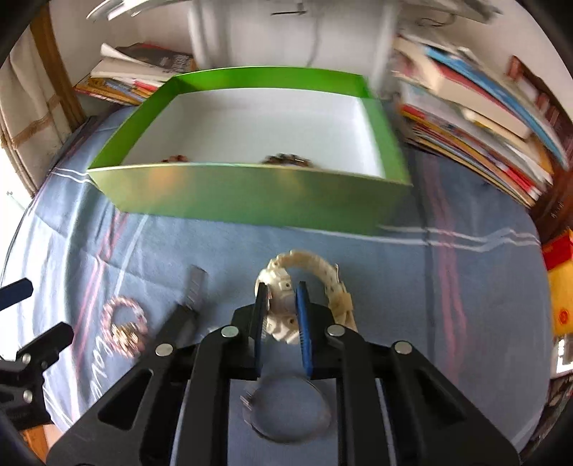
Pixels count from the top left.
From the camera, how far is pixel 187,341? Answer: 0.132 m
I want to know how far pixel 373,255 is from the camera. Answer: 0.180 m
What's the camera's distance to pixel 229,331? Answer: 0.076 m
